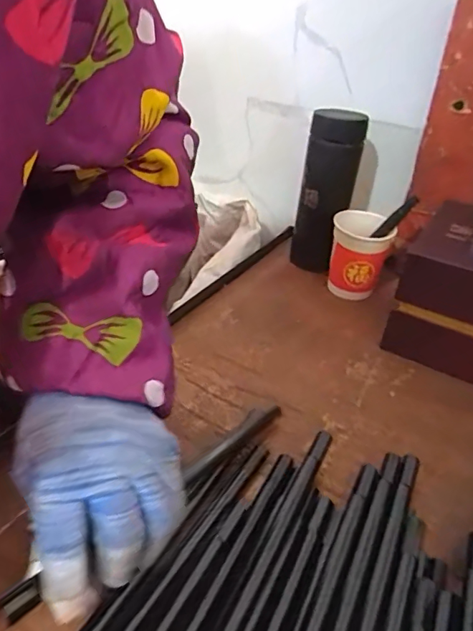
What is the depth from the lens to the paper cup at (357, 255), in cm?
55.2
